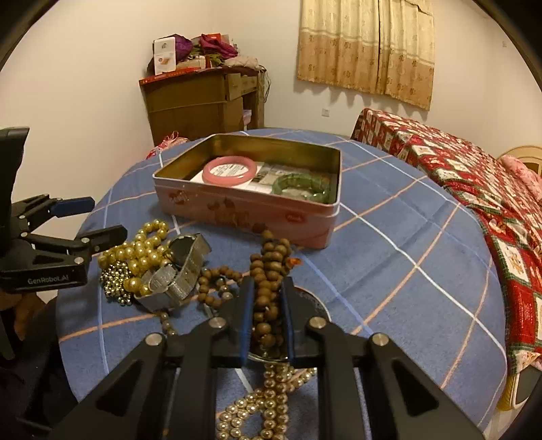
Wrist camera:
Q: camera to the wooden cabinet @ <200, 102> distance pls
Report lengths in m. Format: JSON
A: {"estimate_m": 1.015}
Q: Distance from the wooden cabinet @ <200, 102> to the metal watch @ <183, 271> (m)? Format: JSON
A: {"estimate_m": 1.227}
Q: between the metal watch @ <183, 271> and the pink tin box @ <244, 210> which is further from camera
Format: JSON
A: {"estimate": "pink tin box"}
